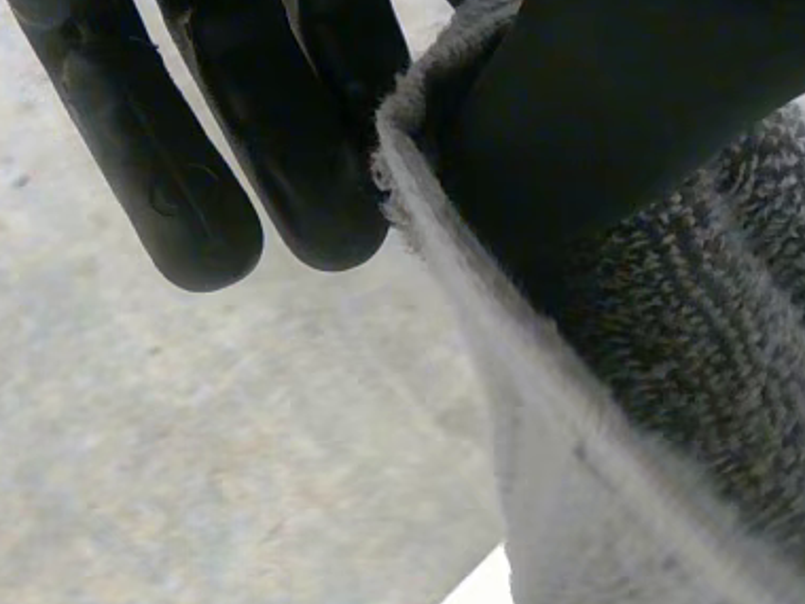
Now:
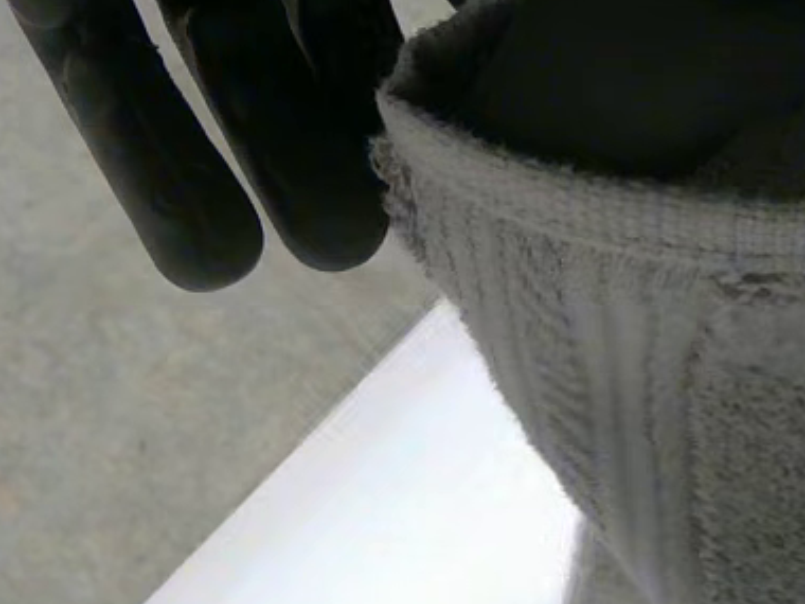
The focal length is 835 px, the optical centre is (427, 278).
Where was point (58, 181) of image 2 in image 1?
[188, 327]
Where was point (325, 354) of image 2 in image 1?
[451, 523]
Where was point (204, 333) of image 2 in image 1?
[325, 495]
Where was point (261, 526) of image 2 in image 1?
out of view
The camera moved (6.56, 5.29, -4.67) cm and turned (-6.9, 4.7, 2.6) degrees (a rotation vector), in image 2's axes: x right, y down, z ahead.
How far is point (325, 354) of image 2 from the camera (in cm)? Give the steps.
In image 1: (451, 523)
Lens distortion: small
Corrected for the turn = (451, 523) rotated by (6.9, -4.7, -2.6) degrees = (391, 417)
Shift in x = 391 - 325 = 66 px
Pixels from centre = 391 - 427 = -36 px
Depth = (focal length * move right - pixels from centre * move ahead) / shift = (835 * 6.56 - (-36) * (-4.67)) / 66 = (5477.6 - 168.12) / 66 = 5309.48 / 66 = 80.4 cm
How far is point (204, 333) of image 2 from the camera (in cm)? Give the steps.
In image 1: (325, 495)
Lens distortion: small
Corrected for the turn = (325, 495) rotated by (6.9, -4.7, -2.6) degrees = (266, 398)
Shift in y = 398 - 333 = 65 px
Pixels from centre = 398 - 278 = 120 px
Depth = (focal length * move down - pixels from centre * move ahead) / shift = (835 * 5.29 - 120 * (-4.67)) / 65 = (4417.15 - (-560.4)) / 65 = 4977.55 / 65 = 76.6 cm
